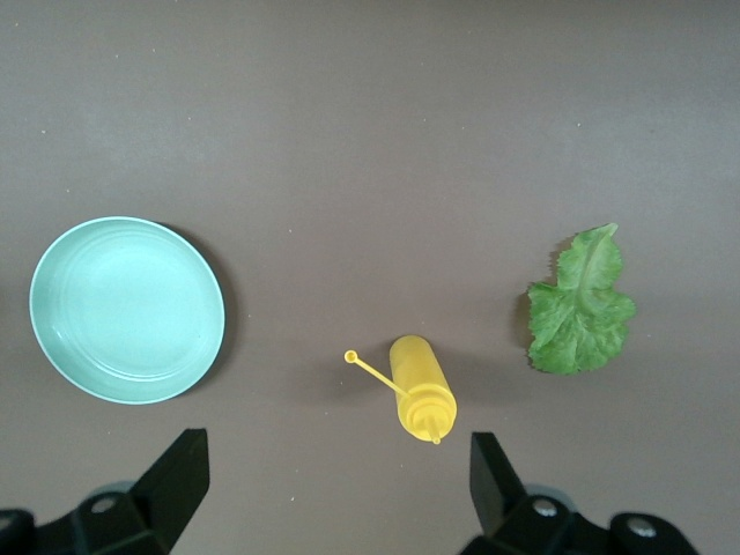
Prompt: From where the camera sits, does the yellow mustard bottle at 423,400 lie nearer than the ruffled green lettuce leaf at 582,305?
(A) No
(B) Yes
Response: (B) Yes

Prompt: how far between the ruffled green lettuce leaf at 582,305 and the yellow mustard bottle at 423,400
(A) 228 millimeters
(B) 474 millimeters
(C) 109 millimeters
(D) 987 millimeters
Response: (A) 228 millimeters

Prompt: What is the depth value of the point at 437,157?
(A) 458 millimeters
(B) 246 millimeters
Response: (A) 458 millimeters

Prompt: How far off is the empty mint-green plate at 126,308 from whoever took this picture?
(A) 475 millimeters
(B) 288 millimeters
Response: (A) 475 millimeters

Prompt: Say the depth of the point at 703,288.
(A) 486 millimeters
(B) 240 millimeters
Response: (A) 486 millimeters

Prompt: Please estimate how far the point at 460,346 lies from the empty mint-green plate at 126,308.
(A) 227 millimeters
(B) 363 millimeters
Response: (B) 363 millimeters

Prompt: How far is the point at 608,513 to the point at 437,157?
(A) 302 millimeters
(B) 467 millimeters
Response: (B) 467 millimeters

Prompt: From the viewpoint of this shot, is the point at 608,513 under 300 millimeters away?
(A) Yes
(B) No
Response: (B) No

